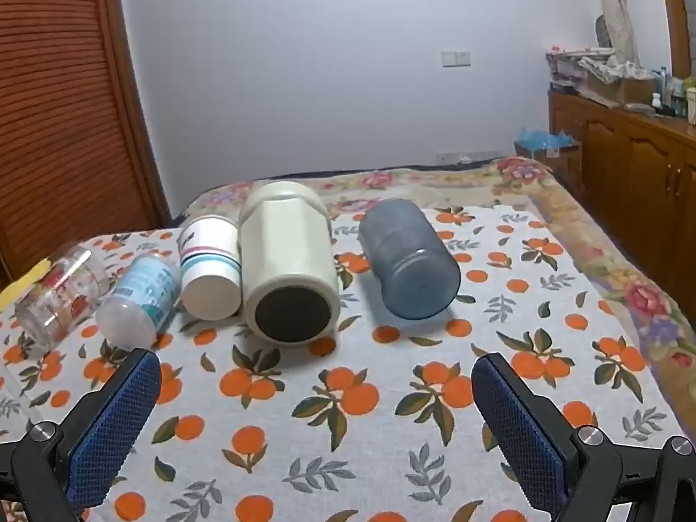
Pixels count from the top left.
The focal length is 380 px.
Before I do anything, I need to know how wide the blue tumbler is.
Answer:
0.058m.
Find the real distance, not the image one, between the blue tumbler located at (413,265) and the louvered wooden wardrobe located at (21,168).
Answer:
1.008m.
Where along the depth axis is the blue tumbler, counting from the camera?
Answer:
0.261m.
